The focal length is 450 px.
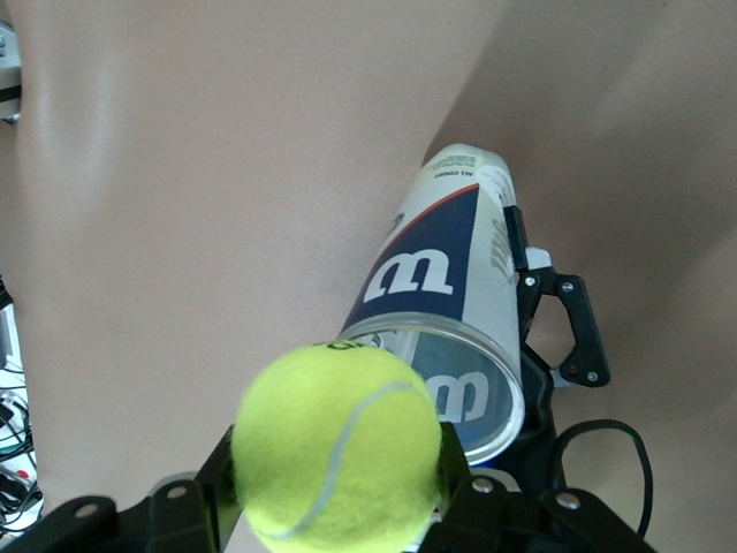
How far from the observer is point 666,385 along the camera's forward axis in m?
0.397

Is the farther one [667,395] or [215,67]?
[667,395]

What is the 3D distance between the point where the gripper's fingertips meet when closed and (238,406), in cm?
41.2

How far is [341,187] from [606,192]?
195mm

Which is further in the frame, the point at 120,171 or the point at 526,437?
the point at 120,171

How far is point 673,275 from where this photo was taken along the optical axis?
34.1 centimetres

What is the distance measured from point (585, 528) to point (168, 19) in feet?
1.213

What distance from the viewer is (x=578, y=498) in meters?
0.103

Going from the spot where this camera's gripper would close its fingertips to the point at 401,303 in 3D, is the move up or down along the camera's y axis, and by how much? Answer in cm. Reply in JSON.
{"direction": "up", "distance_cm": 5.0}

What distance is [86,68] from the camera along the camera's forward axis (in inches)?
13.41

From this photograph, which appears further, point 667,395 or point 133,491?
point 133,491

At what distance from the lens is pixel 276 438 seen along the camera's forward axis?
121mm

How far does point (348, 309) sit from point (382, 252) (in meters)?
0.208

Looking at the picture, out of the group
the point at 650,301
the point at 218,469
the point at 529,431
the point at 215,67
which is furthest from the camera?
the point at 650,301

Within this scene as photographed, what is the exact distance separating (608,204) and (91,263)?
1.578 feet

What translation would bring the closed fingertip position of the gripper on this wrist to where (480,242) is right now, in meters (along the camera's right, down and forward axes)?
(0.061, -0.076, 0.039)

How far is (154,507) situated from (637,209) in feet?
1.114

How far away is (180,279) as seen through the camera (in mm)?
443

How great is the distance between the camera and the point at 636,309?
14.29 inches

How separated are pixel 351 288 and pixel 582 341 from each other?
0.678ft

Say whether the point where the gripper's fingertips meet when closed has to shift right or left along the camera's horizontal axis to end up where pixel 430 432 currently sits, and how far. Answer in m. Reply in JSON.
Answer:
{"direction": "right", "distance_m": 0.028}

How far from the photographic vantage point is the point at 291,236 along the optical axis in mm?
389

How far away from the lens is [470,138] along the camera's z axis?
1.033 ft

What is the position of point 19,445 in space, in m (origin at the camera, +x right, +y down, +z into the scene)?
(-0.503, 0.238, 0.631)

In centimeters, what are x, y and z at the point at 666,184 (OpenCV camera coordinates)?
(20.4, -6.5, 30.6)

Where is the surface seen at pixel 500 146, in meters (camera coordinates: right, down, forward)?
(0.091, -0.093, 0.314)

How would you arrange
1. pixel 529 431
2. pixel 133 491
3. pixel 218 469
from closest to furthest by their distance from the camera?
1. pixel 218 469
2. pixel 529 431
3. pixel 133 491
